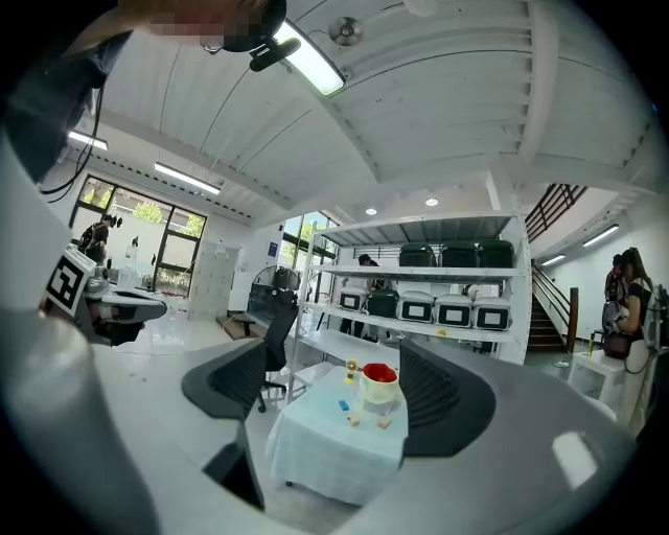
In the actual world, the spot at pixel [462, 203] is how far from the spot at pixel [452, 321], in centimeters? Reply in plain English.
The real-world distance between the spot at pixel [462, 203] and the spot at pixel [452, 321] is approximately 454.9 cm.
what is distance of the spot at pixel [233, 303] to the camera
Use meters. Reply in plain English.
From where the picture was taken, the spot at pixel [233, 303] is about 3.558 m away.
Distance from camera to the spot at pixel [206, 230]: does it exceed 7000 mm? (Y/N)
N.
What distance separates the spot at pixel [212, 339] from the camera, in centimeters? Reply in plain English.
The estimated depth of the spot at pixel [212, 339] from the camera is 223.8 cm.
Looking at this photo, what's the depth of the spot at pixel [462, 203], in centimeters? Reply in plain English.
The spot at pixel [462, 203] has a depth from the camera of 366.1 cm.
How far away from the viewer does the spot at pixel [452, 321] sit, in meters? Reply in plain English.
The z-distance from the camera to the spot at pixel [452, 321] is 0.967 m.
